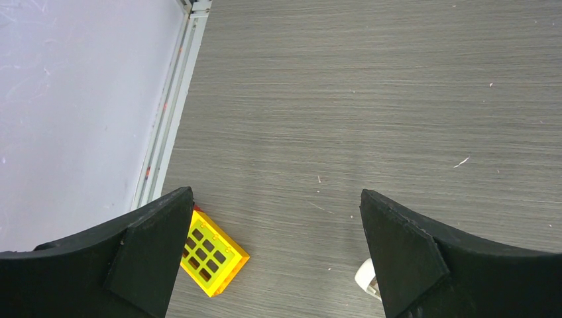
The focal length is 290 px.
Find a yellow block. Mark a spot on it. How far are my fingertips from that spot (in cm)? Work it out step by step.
Where the fingertips would meet: at (274, 195), depth ≈ 14.9 cm
Yellow block: at (215, 258), depth ≈ 36.6 cm
Ahead = object depth - fingertip depth = 36.6 - 14.9 = 21.7 cm
Right of the fingertips ≈ -8.0 cm
Down from the fingertips ≈ 10.8 cm
Total distance = sqrt(ahead^2 + right^2 + down^2) = sqrt(21.7^2 + (-8.0)^2 + 10.8^2) = 25.5 cm
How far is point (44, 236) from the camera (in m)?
0.362
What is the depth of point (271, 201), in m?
0.408
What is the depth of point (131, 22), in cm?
47.8
